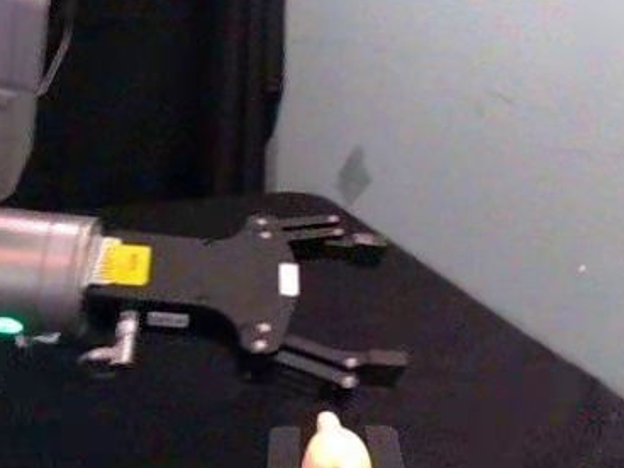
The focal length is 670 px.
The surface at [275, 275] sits 12.7 in from the camera.
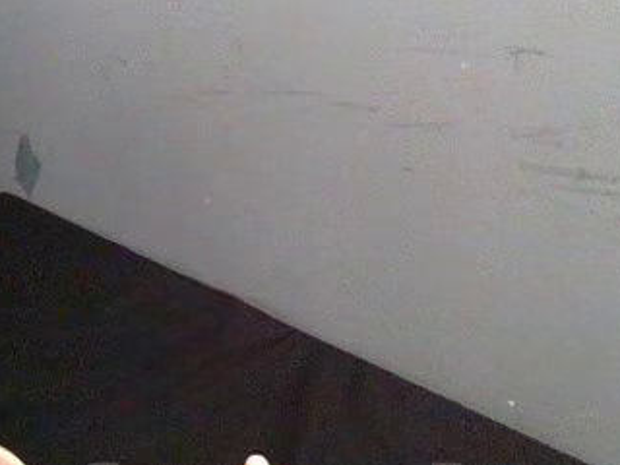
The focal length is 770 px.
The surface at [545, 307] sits 17.3 in from the camera.
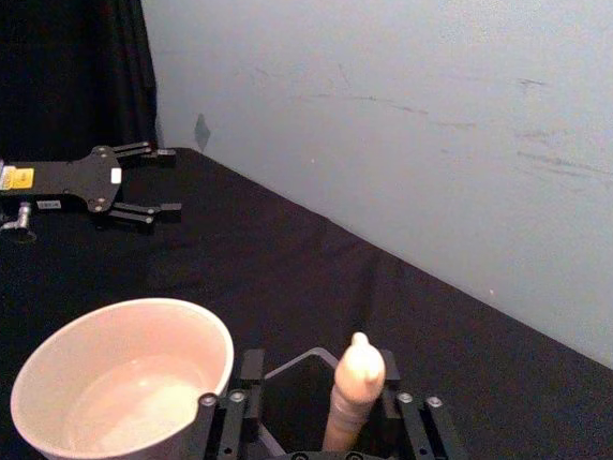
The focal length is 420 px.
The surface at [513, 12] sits 13.8 in from the camera.
